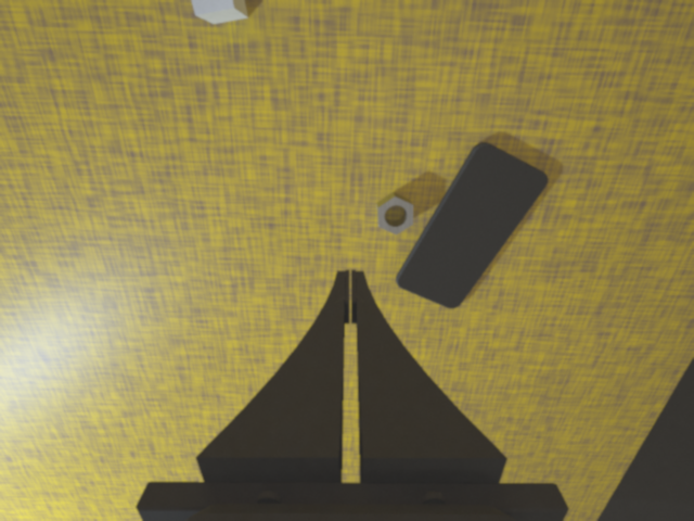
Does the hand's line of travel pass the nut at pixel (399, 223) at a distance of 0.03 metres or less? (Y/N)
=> N
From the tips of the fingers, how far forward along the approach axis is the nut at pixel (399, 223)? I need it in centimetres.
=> 15.9
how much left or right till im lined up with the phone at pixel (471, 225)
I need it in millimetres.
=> right: 115
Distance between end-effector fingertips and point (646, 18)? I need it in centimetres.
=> 31.2
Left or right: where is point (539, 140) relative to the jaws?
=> right
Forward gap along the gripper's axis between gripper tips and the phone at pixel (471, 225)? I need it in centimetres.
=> 16.0
